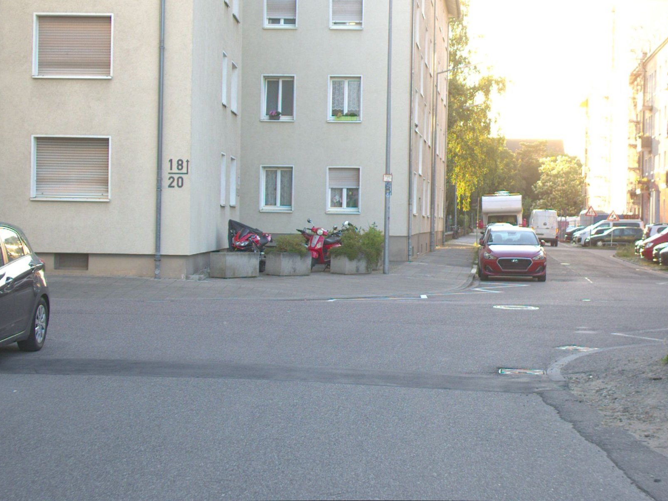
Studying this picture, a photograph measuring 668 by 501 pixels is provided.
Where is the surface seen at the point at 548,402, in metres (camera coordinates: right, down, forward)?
(2.01, 1.42, 13.39)

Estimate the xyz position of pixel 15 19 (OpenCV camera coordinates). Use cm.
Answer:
(-722, -519, 3251)

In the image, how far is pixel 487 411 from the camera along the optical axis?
1251 cm

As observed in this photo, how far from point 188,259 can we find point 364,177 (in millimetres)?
17214

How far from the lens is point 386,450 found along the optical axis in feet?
33.4

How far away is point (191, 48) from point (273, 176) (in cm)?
1698

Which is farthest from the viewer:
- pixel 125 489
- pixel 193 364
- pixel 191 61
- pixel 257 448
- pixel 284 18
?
pixel 284 18

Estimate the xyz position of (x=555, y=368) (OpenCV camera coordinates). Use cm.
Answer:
(249, 132, 1607)

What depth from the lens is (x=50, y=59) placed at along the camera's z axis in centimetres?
3267

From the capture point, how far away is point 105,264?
107 feet

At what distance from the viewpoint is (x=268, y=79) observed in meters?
49.1

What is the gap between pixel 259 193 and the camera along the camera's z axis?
161 ft

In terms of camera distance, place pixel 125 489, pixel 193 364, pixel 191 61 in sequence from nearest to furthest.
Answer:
pixel 125 489 → pixel 193 364 → pixel 191 61

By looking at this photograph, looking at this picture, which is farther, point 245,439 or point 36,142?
point 36,142

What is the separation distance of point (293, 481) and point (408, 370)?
21.1 feet

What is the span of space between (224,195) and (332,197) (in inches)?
495

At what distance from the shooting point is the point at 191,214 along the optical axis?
106 ft

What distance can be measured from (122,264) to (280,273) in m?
4.48

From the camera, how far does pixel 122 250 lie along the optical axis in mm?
32536

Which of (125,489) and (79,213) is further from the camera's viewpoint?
(79,213)

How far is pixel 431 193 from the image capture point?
177ft

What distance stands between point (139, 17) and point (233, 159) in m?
6.98

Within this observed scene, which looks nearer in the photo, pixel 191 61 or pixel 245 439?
pixel 245 439
